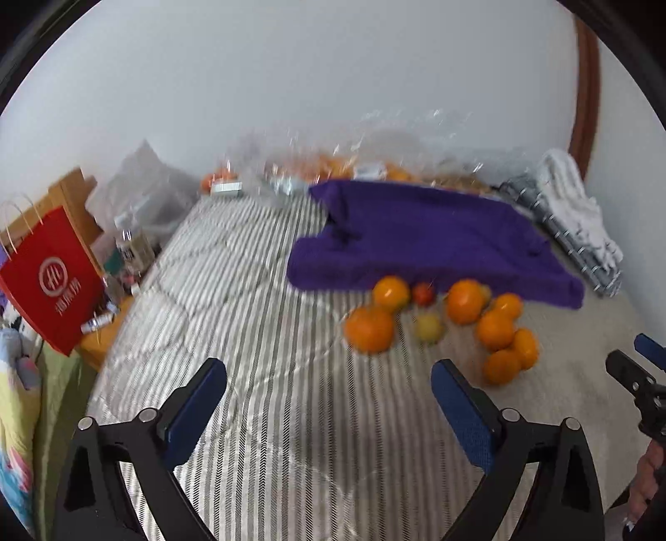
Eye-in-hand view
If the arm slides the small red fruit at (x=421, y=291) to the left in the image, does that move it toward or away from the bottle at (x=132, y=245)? toward
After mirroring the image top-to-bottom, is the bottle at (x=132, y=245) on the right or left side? left
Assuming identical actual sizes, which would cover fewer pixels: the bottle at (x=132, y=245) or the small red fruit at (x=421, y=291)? the bottle
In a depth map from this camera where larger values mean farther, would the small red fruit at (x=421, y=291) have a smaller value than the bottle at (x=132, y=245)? yes
